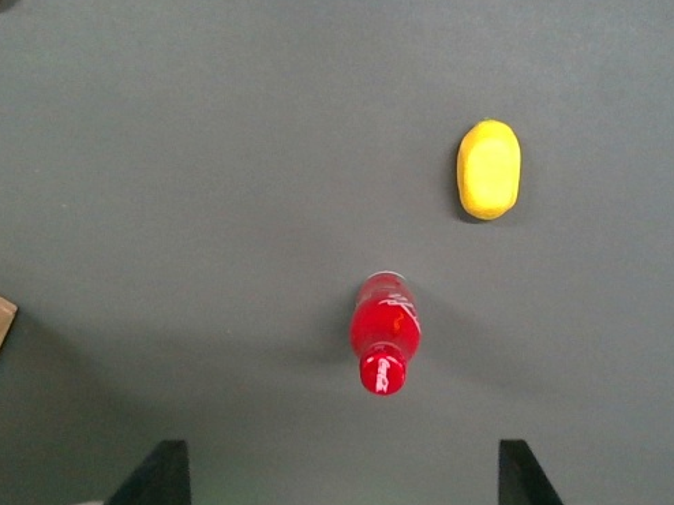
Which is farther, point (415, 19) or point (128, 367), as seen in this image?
point (128, 367)

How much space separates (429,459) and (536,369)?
0.453 feet

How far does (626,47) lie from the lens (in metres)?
0.436

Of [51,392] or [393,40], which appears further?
[51,392]

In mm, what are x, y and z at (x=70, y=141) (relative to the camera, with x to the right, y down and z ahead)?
(-238, -99, 488)

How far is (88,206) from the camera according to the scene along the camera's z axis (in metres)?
0.495

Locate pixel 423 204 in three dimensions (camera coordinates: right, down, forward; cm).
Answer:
(7.8, -4.3, 47.0)

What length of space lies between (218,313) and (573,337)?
33.4cm

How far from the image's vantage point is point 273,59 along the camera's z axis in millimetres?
462

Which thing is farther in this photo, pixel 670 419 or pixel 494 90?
pixel 670 419

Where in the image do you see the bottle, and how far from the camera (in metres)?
(385, 329), 0.345 metres

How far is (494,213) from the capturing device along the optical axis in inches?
17.20

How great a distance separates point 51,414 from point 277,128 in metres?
0.359

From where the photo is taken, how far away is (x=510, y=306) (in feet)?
1.568

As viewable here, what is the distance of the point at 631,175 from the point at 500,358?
0.666ft

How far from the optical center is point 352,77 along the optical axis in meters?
0.459

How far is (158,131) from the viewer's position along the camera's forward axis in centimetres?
48.0

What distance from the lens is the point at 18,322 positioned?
0.519 m
